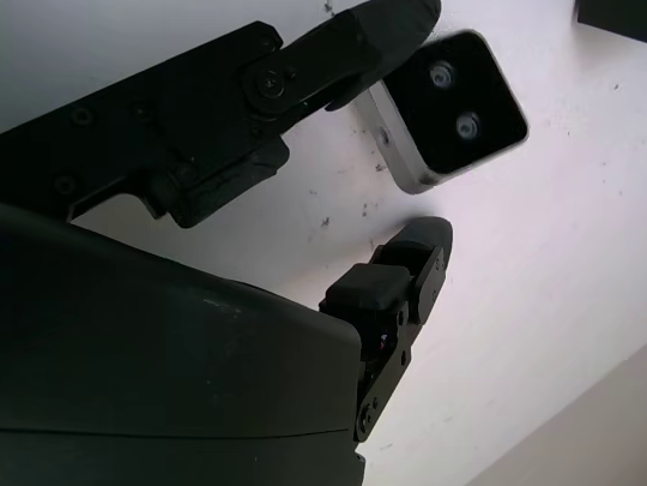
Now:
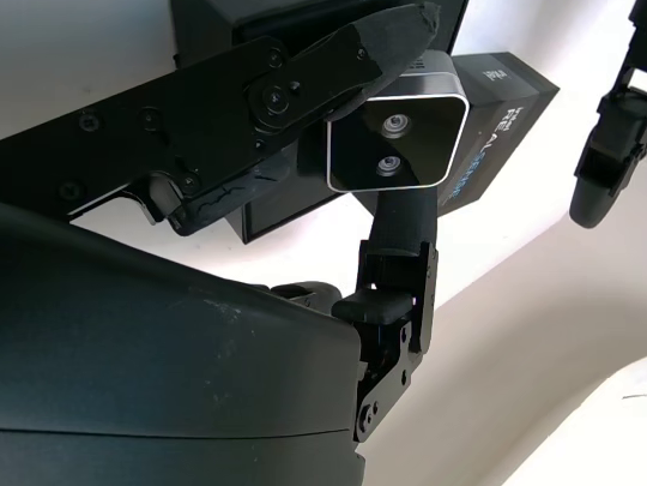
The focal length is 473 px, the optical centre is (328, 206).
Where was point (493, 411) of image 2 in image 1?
out of view
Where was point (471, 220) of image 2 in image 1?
out of view
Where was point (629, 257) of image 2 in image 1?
out of view
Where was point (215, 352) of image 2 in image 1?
on the gripper
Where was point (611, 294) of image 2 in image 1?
out of view
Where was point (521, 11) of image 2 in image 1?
out of view
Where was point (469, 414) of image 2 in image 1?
out of view
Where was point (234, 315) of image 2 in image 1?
on the gripper
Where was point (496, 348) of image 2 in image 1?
out of view
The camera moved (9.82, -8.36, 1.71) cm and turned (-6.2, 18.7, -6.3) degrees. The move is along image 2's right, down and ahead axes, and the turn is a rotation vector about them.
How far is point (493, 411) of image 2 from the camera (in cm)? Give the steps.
Same point in image 1: out of view, so can't triangulate
Depth ~ 74.6 cm
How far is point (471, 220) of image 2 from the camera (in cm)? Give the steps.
Same point in image 1: out of view, so can't triangulate
Depth ~ 51.6 cm
